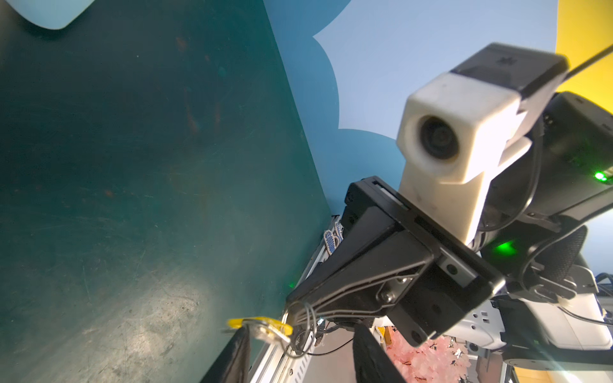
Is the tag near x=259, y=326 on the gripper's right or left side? left
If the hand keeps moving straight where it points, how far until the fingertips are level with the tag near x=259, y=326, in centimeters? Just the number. 1.5
